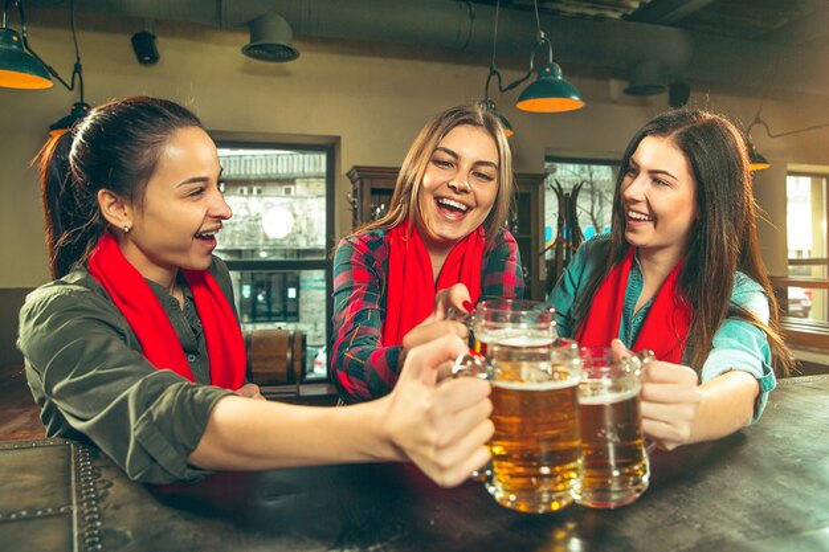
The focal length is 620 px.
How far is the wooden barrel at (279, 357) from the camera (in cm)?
281.1
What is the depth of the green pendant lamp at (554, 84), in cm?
345.7
